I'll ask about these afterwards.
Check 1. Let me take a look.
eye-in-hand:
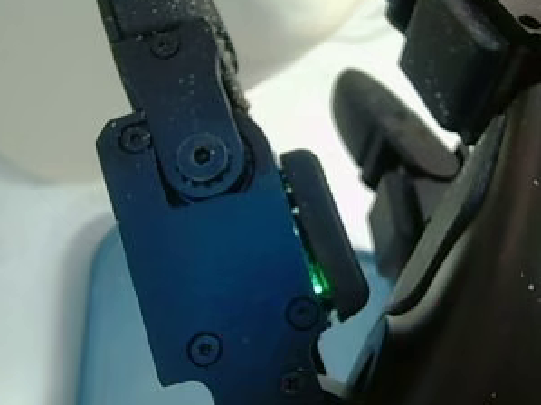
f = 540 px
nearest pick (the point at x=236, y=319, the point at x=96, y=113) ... the point at x=236, y=319
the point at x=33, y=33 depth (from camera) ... 19.1 centimeters
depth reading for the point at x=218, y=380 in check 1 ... 7.2 centimeters
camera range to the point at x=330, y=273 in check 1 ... 7.8 centimeters
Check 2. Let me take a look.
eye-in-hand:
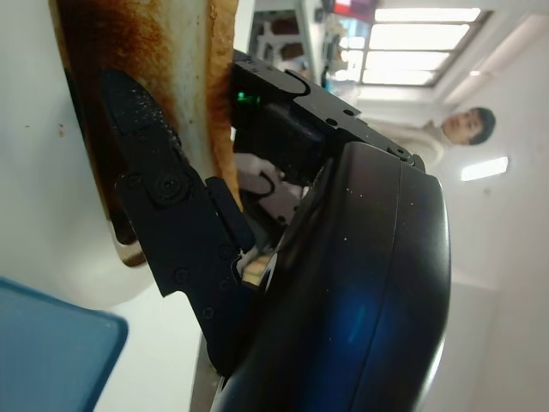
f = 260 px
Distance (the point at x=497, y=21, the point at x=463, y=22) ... 30.7 centimeters
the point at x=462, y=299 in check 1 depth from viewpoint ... 5.9 centimeters
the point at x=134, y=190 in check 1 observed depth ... 7.7 centimeters
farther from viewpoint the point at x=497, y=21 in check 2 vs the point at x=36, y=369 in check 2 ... the point at x=497, y=21 in check 2
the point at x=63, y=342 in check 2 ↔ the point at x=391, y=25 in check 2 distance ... 380.2 centimeters
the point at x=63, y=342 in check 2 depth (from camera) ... 26.2 centimeters
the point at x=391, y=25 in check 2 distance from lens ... 291.9 centimeters
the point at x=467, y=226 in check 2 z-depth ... 295.1 centimeters
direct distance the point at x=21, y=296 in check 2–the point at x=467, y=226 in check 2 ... 373.2 centimeters
